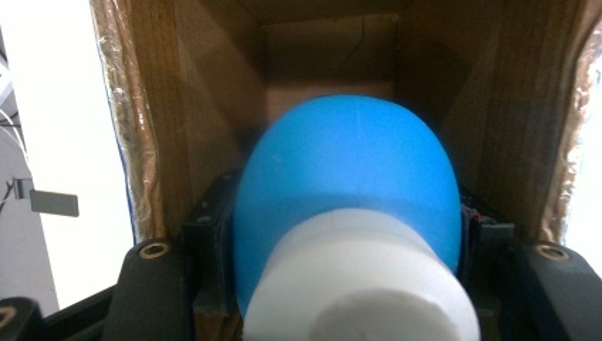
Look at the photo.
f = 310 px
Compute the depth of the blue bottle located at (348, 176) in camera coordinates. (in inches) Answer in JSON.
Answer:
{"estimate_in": 2.7}
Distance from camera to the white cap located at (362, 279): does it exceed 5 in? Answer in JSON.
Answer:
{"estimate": false}
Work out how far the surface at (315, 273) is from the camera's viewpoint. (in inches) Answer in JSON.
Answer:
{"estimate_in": 2.0}
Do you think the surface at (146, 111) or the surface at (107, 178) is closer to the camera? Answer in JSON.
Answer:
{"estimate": "surface at (146, 111)"}
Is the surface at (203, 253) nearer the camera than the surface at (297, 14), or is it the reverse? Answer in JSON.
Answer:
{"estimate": "surface at (203, 253)"}
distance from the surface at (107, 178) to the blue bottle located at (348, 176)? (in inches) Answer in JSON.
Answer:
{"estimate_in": 10.3}
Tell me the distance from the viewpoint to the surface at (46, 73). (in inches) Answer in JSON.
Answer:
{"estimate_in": 9.6}
